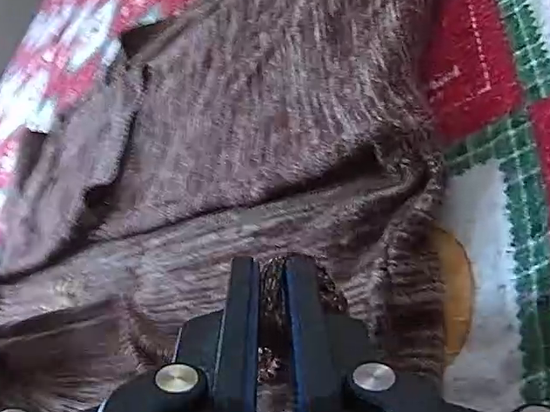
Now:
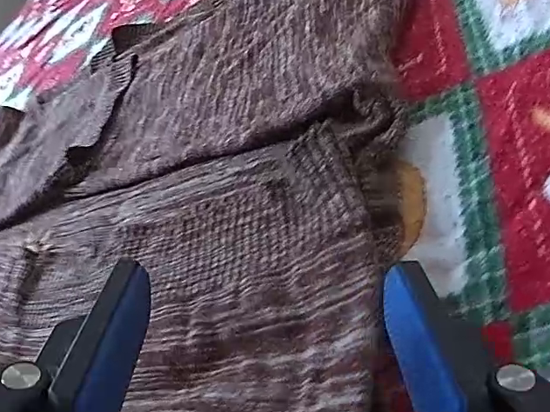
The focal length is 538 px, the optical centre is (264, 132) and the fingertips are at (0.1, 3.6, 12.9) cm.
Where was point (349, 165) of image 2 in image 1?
[375, 242]
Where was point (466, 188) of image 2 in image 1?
[524, 277]
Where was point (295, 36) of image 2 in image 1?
[304, 45]
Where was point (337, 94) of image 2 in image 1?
[355, 146]
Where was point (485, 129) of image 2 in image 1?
[545, 186]
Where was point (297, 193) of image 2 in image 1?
[321, 270]
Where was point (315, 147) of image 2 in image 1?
[336, 213]
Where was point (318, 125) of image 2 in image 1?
[338, 180]
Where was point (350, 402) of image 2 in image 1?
out of view
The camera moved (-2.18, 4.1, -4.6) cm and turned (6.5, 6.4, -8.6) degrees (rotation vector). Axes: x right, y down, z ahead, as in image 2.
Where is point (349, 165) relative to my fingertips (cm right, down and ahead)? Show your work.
Match in image 1: (375, 242)
Lens distortion: small
With the camera's turn undone = (375, 242) rotated by (-6.5, -6.4, 8.6) degrees = (294, 316)
Disparity in y = 316 - 165 = 151 px
Pixels from centre = 316 - 132 = 184 px
Depth = (focal length * move down - pixels from centre * move ahead) / disparity = (538 * 4.1 - 184 * (-4.6)) / 151 = (2205.8 - (-846.4)) / 151 = 3052.2 / 151 = 20.2 cm
Right of the camera = (x - centre x) * depth / focal length = (349 - 264) * 20.2 / 538 = 3.2 cm
Down from the camera = (y - centre y) * depth / focal length = (165 - 132) * 20.2 / 538 = 1.2 cm
Offset = (right, down, depth) - fingertips = (3.2, 1.2, 20.2) - (0.1, 3.6, 12.9) = (3.1, -2.4, 7.3) cm
Between the fingers? no
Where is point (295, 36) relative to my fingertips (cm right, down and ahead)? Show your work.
Match in image 1: (304, 45)
Lens distortion: small
With the camera's turn undone = (304, 45) rotated by (-6.5, -6.4, 8.6) degrees = (252, 109)
Disparity in y = 109 - 36 = 73 px
Pixels from centre = 109 - 132 = -23 px
Depth = (focal length * move down - pixels from centre * move ahead) / disparity = (538 * 4.1 - (-23) * (-4.6)) / 73 = (2205.8 - 105.8) / 73 = 2100 / 73 = 28.8 cm
Right of the camera = (x - centre x) * depth / focal length = (295 - 264) * 28.8 / 538 = 1.7 cm
Down from the camera = (y - centre y) * depth / focal length = (36 - 132) * 28.8 / 538 = -5.1 cm
Offset = (right, down, depth) - fingertips = (1.7, -5.1, 28.8) - (0.1, 3.6, 12.9) = (1.6, -8.7, 15.9) cm
Between the fingers? no
